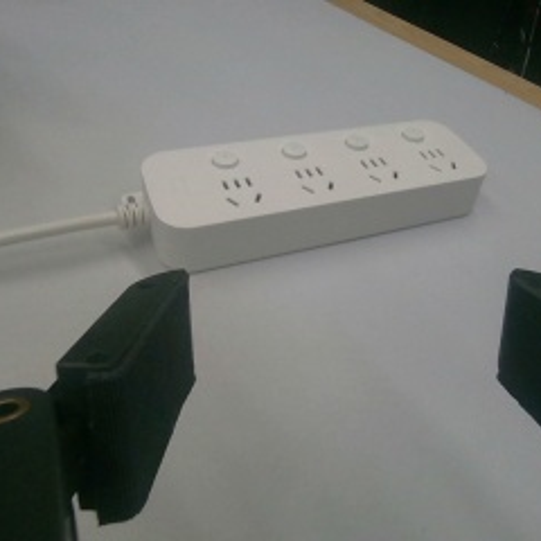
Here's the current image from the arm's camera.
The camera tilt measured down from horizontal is 46°.
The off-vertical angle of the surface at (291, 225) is 2°.
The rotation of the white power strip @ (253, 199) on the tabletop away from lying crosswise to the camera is 21°.
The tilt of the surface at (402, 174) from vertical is 89°.
